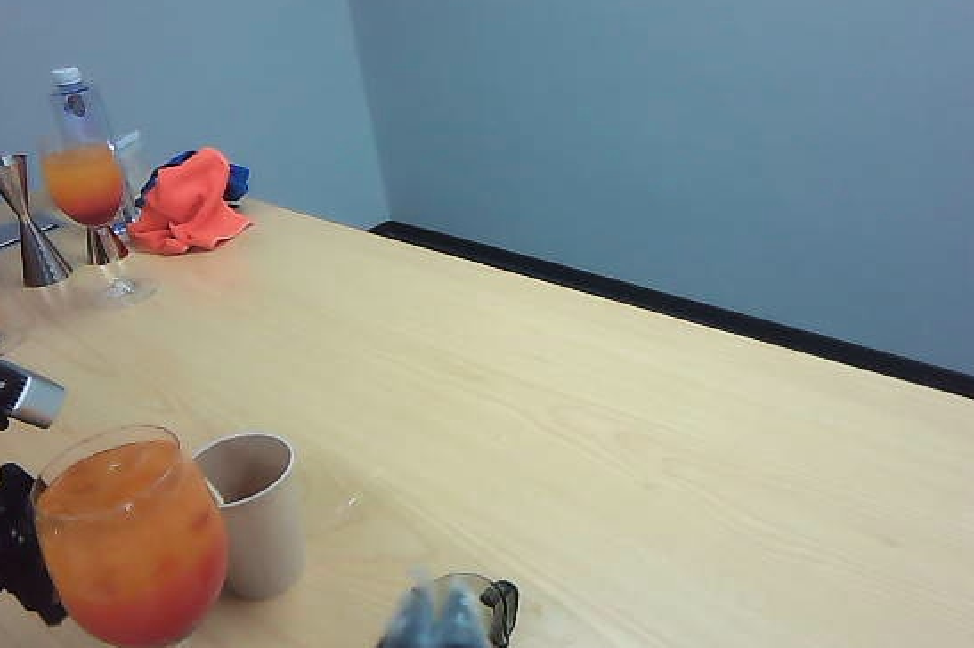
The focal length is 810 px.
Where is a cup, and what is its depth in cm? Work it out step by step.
Location: (250, 465)
Edge pixels: (238, 433), (279, 593)
Apparent span = sqrt((279 - 238)^2 + (593 - 433)^2) = 165 px
Physical span: about 11.1 cm
Distance = focal length * physical span / apparent span = 810 * 11.1 / 165 = 54.5 cm
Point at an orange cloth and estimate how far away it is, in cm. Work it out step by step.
Location: (187, 212)
Edge pixels: (131, 238), (225, 188)
Apparent span = sqrt((225 - 131)^2 + (238 - 188)^2) = 106 px
Physical span: about 14.6 cm
Distance = focal length * physical span / apparent span = 810 * 14.6 / 106 = 111.6 cm
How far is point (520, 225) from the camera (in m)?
2.436
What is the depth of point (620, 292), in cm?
228.1
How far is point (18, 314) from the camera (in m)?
0.986
